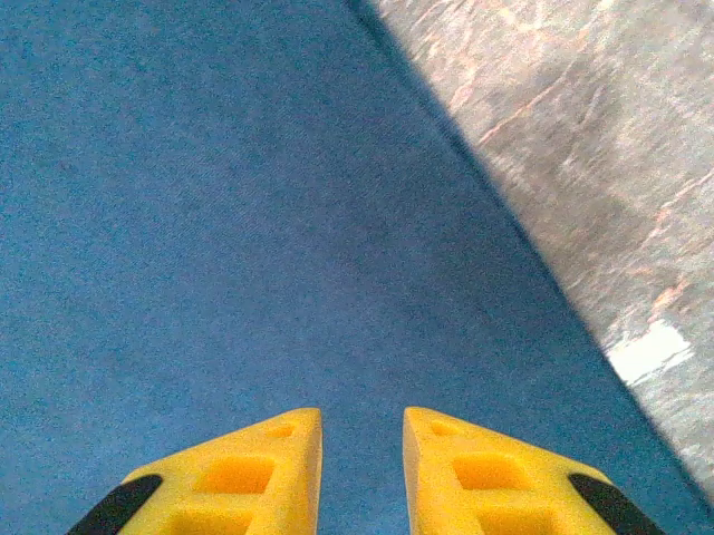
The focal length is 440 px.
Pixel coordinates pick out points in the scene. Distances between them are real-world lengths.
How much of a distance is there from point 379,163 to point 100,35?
0.325 ft

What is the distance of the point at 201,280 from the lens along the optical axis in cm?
14.9

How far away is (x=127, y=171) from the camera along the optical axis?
0.147 m

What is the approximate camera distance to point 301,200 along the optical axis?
0.413ft

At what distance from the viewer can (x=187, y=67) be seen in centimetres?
12.7

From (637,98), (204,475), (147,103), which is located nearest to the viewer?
(204,475)

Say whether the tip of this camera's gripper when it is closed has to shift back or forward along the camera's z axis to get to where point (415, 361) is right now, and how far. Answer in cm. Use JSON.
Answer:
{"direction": "forward", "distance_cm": 3.4}

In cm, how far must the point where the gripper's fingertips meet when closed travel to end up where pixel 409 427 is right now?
1.5

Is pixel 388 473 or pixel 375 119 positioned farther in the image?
pixel 388 473

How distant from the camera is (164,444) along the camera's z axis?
0.184 meters

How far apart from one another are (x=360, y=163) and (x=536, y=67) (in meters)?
0.047

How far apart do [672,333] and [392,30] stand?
98 mm

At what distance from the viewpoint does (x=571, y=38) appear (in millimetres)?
92

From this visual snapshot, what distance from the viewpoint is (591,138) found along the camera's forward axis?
96mm

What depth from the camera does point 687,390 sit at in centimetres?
10.4

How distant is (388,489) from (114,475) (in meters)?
0.143

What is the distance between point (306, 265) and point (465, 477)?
77mm

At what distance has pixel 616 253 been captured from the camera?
10.1cm

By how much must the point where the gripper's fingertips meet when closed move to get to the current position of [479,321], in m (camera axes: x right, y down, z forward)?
(0.031, -0.020, 0.024)

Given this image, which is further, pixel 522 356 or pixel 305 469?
pixel 522 356

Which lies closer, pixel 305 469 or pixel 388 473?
pixel 305 469

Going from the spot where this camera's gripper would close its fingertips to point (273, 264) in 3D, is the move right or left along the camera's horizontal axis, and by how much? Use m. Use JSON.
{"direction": "left", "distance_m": 0.028}

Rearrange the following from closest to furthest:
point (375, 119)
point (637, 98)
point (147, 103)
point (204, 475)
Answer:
point (204, 475), point (637, 98), point (375, 119), point (147, 103)

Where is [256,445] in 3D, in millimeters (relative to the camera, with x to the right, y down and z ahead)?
(-18, 30, 73)

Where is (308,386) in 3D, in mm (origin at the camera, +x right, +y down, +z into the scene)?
(-18, 41, 145)

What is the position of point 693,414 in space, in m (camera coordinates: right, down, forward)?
(0.081, 0.037, 0.105)
